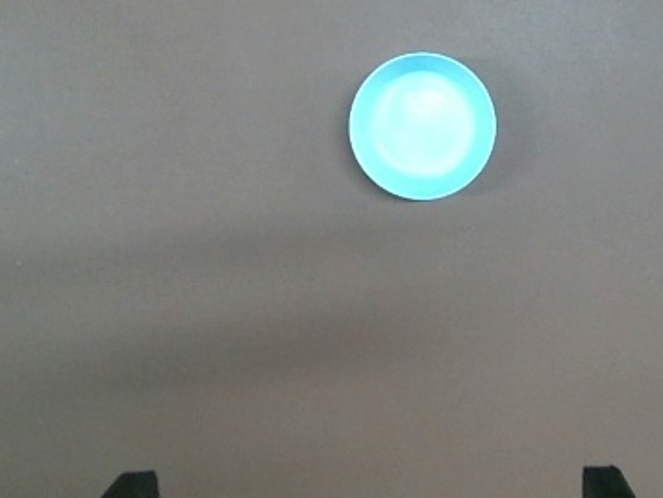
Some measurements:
the blue bowl located at (423, 124) measured width: 12.4 centimetres
the blue bowl located at (423, 124) range from camera: 61.6 centimetres
